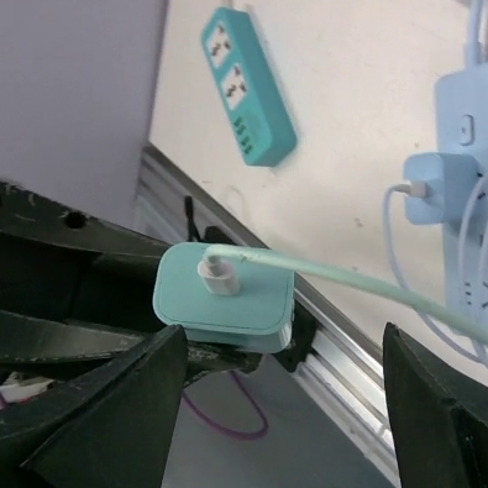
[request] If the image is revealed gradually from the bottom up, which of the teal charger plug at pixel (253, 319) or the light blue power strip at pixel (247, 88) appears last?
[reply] the light blue power strip
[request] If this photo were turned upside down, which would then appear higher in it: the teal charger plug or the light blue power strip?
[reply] the teal charger plug
